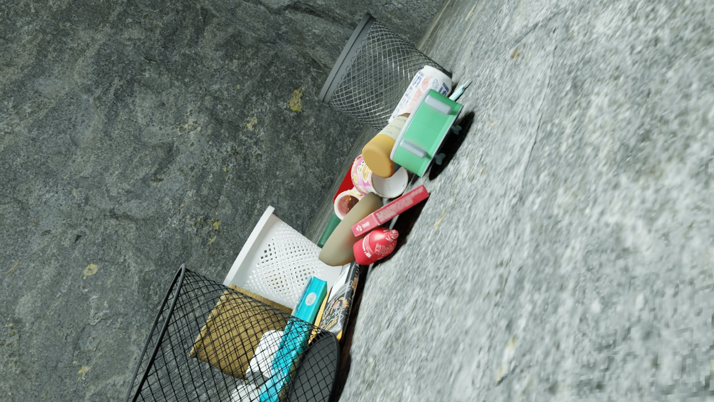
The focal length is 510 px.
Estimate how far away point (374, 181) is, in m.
0.904
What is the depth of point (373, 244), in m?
0.736
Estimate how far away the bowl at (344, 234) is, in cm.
89.3
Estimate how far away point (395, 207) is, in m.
0.757
